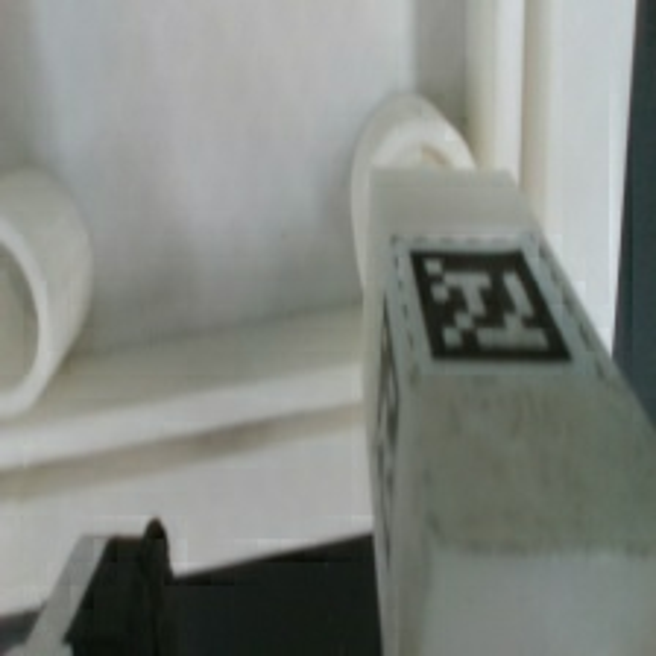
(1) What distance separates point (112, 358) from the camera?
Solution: ~6.0 inches
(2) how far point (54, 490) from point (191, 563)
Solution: ~1.6 inches
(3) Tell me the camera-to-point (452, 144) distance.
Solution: ~4.6 inches
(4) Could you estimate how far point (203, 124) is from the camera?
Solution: ~5.5 inches
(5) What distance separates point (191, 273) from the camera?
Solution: ~5.9 inches
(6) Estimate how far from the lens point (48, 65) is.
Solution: ~5.3 inches
